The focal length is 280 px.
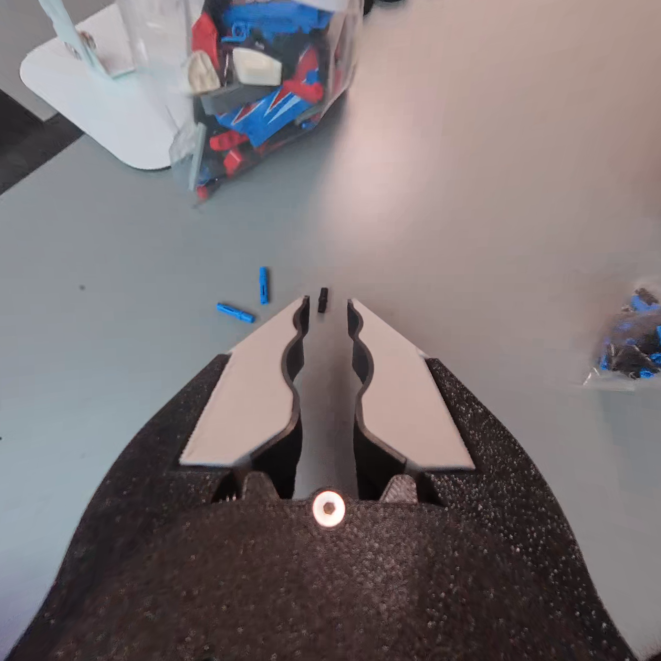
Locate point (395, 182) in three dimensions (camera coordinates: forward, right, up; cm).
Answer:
(20.5, 4.8, 11.0)

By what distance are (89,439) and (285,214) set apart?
0.178 meters

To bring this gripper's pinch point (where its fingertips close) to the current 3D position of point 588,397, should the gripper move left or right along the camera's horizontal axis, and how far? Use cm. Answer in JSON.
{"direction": "right", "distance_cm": 15.5}

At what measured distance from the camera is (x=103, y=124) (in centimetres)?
20.6

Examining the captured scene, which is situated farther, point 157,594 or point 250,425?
point 250,425

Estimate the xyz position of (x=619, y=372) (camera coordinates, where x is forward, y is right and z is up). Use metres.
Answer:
(0.171, 0.178, -0.026)

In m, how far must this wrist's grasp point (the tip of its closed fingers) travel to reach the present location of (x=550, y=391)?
0.142

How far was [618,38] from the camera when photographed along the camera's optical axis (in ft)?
0.834

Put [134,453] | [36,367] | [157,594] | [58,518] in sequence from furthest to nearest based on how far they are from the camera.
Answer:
[36,367] > [58,518] > [134,453] > [157,594]

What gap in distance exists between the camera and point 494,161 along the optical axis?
21.3 cm

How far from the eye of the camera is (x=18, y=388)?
6.19 inches

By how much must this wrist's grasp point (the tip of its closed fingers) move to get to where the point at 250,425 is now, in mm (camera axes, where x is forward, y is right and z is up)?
(-81, -21, -39)

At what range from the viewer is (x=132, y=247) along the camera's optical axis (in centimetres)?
18.4

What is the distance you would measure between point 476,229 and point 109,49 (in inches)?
12.55

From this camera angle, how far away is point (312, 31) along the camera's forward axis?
151mm

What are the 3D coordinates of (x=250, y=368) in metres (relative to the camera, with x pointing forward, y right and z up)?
(0.090, -0.026, -0.012)

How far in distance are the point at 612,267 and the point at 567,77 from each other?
7.13 inches

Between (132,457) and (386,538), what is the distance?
5.8 cm

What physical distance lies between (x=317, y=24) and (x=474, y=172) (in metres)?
0.141

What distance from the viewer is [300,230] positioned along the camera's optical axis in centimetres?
19.2

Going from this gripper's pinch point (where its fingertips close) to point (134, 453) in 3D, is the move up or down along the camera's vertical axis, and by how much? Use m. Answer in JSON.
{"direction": "down", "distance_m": 0.043}

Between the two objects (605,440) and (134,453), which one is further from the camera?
(605,440)

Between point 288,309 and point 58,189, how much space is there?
20.7cm

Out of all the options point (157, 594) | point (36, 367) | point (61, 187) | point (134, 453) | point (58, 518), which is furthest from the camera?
point (61, 187)

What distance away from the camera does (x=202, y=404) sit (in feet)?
0.254

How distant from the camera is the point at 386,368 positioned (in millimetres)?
90

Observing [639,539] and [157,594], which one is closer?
[157,594]
